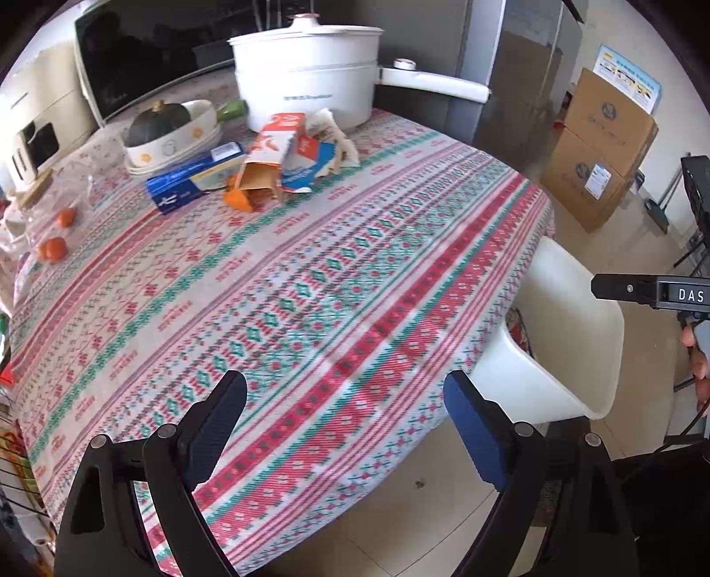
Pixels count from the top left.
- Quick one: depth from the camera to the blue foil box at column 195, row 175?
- Looks like 25.0 cm.
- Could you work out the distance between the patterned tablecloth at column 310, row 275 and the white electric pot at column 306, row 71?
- Roughly 27.0 cm in a straight line.
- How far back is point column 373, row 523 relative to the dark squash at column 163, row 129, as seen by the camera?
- Close to 9.1 cm.
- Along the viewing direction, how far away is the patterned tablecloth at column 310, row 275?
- The depth is 22.4 cm.
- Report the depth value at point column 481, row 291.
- About 21.9 cm.
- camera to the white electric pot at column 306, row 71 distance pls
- Its depth is about 25.2 cm.
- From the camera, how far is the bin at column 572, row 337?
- 37.3 cm, roughly.
